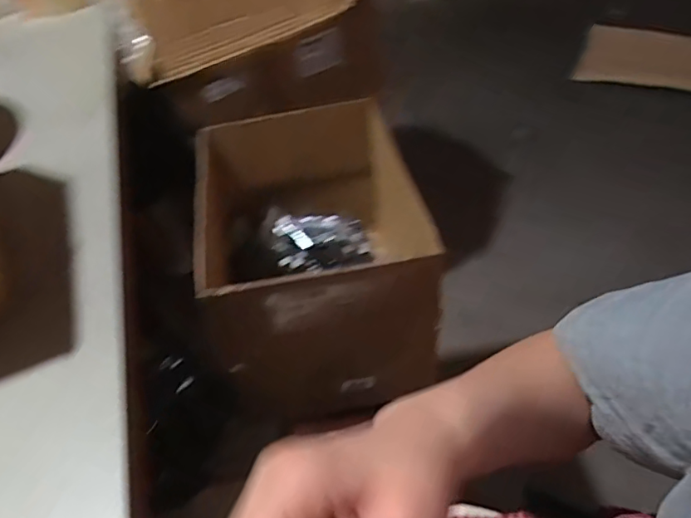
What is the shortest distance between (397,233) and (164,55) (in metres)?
0.445

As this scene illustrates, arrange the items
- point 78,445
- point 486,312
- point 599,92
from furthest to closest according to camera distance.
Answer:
point 599,92
point 486,312
point 78,445

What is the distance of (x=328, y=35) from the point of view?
0.848 metres

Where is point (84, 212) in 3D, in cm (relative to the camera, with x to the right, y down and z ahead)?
(-23.9, -4.2, 48.8)

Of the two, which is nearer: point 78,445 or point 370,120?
point 78,445

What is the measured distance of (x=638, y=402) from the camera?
0.308 m

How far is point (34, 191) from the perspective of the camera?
1.716 feet

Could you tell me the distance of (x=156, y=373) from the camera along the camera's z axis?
34.62 inches

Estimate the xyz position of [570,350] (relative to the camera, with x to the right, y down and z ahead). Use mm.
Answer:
(143, 58, 355)

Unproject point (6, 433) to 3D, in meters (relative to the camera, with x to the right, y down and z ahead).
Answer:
(-0.249, 0.128, 0.389)

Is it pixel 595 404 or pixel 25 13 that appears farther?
pixel 25 13

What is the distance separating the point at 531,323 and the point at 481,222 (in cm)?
45.2

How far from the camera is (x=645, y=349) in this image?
0.986 feet

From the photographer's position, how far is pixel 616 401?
326 mm

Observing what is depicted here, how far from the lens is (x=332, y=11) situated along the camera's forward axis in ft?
2.798

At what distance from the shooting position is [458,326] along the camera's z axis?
1325mm

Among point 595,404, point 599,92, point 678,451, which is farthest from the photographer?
point 599,92

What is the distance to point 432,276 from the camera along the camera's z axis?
541mm

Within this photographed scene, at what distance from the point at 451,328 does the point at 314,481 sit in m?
1.152

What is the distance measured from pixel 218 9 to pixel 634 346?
72.7 centimetres

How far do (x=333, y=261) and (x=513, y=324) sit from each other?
68.8 centimetres

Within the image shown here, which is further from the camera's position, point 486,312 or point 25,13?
point 486,312

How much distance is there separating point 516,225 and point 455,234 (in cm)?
20.3
